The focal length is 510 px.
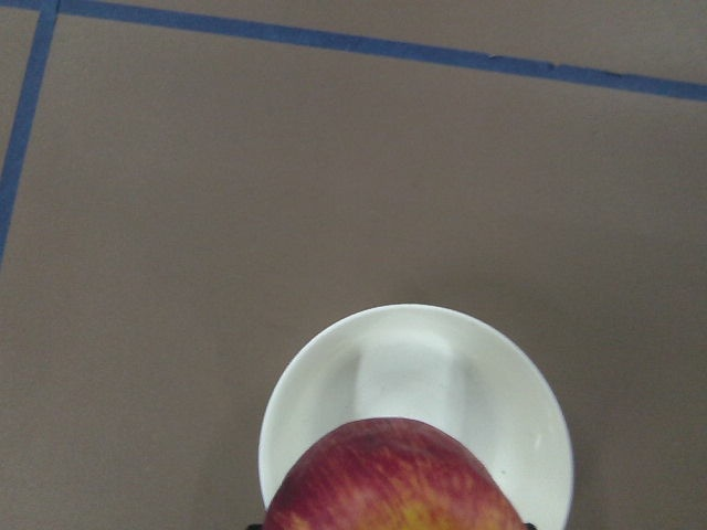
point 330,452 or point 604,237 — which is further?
point 604,237

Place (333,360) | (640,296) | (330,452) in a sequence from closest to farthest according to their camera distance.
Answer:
(330,452) → (333,360) → (640,296)

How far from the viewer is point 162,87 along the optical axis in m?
0.268

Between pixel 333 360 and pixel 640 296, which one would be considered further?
pixel 640 296

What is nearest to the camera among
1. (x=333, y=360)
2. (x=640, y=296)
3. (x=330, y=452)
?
(x=330, y=452)

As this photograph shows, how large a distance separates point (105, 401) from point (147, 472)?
4.0cm

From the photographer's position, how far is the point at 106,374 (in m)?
0.251

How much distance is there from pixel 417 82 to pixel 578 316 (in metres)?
0.144

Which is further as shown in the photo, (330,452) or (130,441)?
(130,441)

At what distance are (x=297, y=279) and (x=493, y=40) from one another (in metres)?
0.162

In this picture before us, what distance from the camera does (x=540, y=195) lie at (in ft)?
0.852

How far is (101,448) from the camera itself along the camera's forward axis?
24.6cm

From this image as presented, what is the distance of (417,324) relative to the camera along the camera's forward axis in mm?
224

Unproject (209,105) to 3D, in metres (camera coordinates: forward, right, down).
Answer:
(0.267, -0.075, -0.084)

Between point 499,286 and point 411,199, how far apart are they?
0.062m

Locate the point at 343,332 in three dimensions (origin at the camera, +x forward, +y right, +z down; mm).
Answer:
(216, -5, 27)

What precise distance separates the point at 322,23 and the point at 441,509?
241 millimetres

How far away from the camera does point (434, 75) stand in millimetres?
268

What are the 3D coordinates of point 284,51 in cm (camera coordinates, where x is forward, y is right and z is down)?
(27.0, -3.7, -11.4)

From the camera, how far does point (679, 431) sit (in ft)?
0.806

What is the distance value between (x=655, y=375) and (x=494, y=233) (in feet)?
0.339

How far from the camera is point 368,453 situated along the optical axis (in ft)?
0.474

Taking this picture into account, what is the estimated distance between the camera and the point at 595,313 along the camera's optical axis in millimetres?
253
